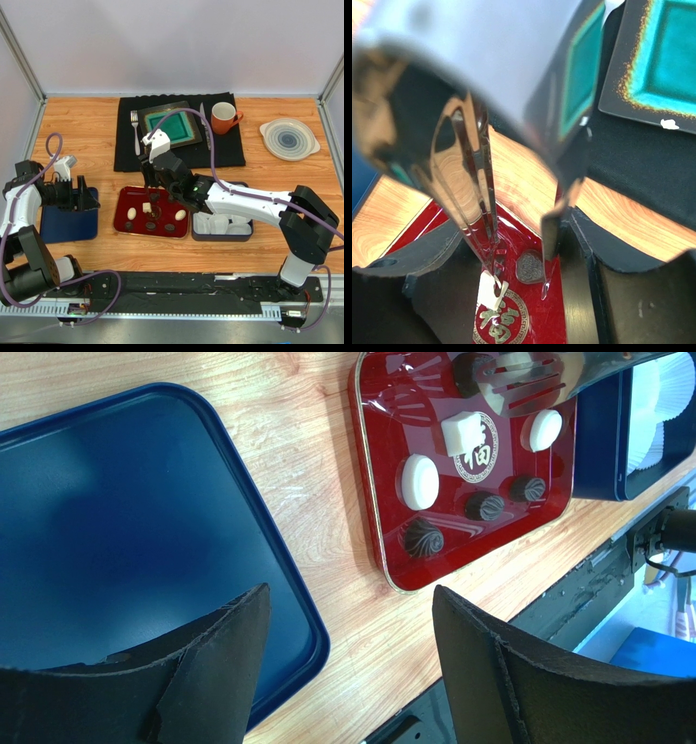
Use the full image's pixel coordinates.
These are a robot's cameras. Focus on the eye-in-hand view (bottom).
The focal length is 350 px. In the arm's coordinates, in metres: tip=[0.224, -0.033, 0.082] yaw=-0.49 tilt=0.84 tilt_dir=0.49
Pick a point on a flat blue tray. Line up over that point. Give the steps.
Flat blue tray: at (122, 516)
Where the gripper would land: (287, 561)
Error right in the picture ≈ -0.081 m
Error up in the picture ≈ 0.031 m
Picture right, in the arm's axes = (cos(yaw), sin(yaw)) = (cos(-0.49), sin(-0.49)) = (0.882, -0.471)
Picture up, in the arm's axes = (-sin(yaw), cos(yaw)) = (0.471, 0.882)
Move = error right · picture right + error up · picture up = -0.081 · (0.882, -0.471) + 0.031 · (0.471, 0.882) = (-0.057, 0.065) m
Goal = tip + move = (0.224, -0.033) + (-0.057, 0.065) = (0.167, 0.032) m
Distance to move = √((-0.057)² + 0.065²) = 0.086 m
Lined up before moving (within 0.02 m)? 0.086 ≥ 0.02, so no
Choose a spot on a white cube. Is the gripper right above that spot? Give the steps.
White cube: at (461, 432)
Where the gripper would land: (287, 561)
Error right in the picture ≈ 0.131 m
Error up in the picture ≈ 0.082 m
Picture right, in the arm's axes = (cos(yaw), sin(yaw)) = (cos(-0.49), sin(-0.49)) = (0.882, -0.471)
Picture up, in the arm's axes = (-sin(yaw), cos(yaw)) = (0.471, 0.882)
Move = error right · picture right + error up · picture up = 0.131 · (0.882, -0.471) + 0.082 · (0.471, 0.882) = (0.154, 0.011) m
Goal = tip + move = (0.224, -0.033) + (0.154, 0.011) = (0.378, -0.022) m
Distance to move = √(0.154² + 0.011²) = 0.154 m
Lined up (within 0.02 m)? 0.154 ≥ 0.02, so no
